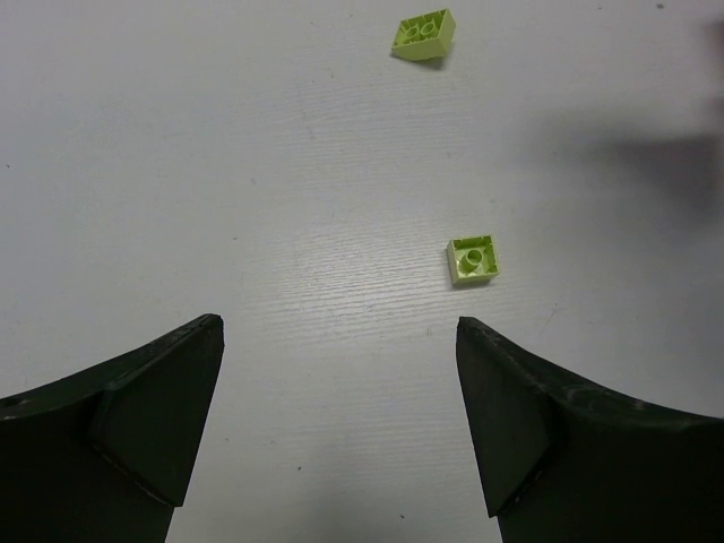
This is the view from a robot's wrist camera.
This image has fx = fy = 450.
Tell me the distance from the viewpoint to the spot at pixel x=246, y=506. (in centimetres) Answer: About 31.8 cm from the camera.
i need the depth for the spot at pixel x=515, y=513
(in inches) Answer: Close to 3.7 in.
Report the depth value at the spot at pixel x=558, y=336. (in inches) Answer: Somewhere near 13.4 in.
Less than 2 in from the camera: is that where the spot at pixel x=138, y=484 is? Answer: nope
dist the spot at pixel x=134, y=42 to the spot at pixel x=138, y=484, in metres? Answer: About 0.440 m.
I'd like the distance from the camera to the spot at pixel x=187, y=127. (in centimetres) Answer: 38.8 cm.
